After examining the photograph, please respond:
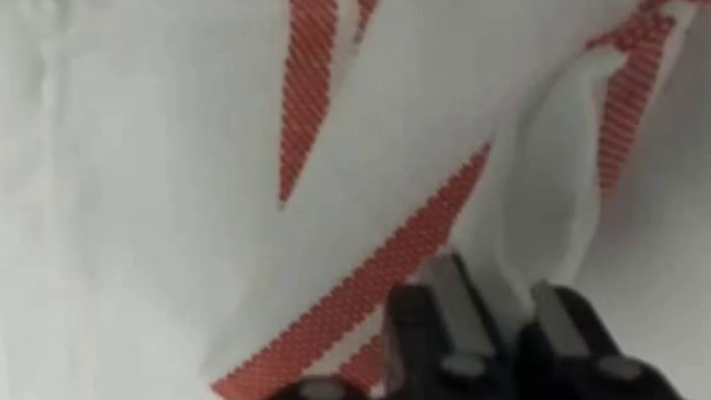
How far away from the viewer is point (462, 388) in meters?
0.127

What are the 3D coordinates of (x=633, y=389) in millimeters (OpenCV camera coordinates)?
(35, 24, 128)

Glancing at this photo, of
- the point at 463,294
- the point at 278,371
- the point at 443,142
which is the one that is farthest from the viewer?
the point at 278,371

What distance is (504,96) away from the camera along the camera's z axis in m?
0.191

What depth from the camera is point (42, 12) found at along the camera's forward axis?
212 mm

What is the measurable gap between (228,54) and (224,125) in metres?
0.016

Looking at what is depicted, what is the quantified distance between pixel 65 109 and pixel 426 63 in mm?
84

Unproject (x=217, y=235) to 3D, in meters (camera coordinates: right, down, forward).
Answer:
(-0.032, 0.008, 0.225)

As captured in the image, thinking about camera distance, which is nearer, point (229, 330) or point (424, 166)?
point (424, 166)

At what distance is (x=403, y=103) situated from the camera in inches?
7.71

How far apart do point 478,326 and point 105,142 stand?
0.363 feet

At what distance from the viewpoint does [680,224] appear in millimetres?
207

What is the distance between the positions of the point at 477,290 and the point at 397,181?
0.152 ft

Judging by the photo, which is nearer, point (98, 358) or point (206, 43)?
point (206, 43)

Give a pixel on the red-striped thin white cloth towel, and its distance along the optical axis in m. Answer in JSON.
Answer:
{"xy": [430, 80], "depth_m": 0.193}

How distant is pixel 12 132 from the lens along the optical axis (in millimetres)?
224

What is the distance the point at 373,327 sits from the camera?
21.4cm

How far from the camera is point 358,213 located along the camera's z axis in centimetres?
20.7
